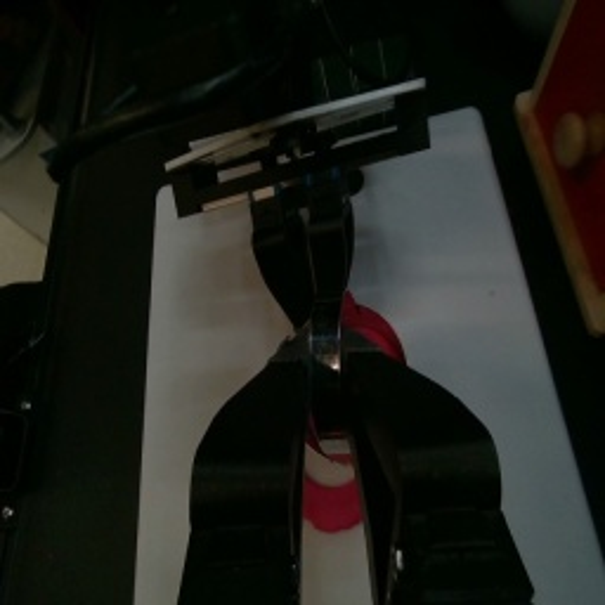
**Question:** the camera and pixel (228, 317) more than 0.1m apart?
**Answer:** Yes.

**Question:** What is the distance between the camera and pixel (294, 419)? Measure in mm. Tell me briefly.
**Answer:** From the lens, pixel (294, 419) is about 83mm away.

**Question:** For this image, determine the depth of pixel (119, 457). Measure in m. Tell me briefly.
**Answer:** The z-distance from the camera to pixel (119, 457) is 0.274m.

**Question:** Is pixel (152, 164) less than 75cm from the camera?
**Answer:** Yes.

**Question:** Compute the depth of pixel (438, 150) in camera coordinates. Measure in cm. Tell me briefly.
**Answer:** Pixel (438, 150) has a depth from the camera of 30.0cm.

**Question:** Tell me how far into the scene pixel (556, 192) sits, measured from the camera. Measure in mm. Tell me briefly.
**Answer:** From the lens, pixel (556, 192) is about 246mm away.

